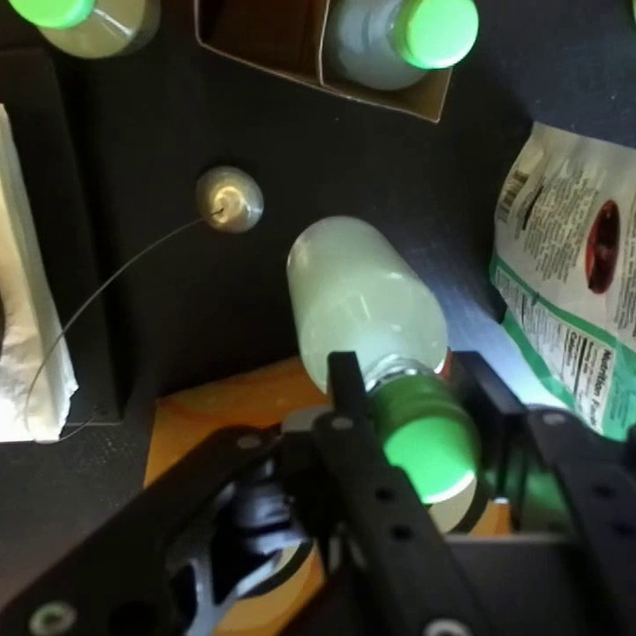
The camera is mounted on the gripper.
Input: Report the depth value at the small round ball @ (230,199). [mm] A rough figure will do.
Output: 378mm
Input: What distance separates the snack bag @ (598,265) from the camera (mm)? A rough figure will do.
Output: 305mm
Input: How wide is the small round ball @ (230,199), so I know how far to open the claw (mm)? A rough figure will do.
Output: 38mm
